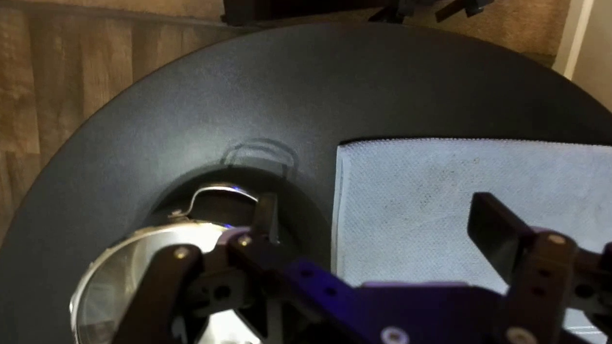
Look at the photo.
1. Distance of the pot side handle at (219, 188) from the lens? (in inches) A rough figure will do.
around 14 inches
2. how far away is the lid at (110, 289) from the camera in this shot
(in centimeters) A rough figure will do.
around 42 centimeters
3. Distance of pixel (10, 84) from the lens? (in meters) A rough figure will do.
around 1.14 meters
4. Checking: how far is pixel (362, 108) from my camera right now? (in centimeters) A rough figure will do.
around 44 centimeters
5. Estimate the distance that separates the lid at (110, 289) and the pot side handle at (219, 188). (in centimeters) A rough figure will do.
around 19 centimeters
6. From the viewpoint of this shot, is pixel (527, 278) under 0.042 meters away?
no
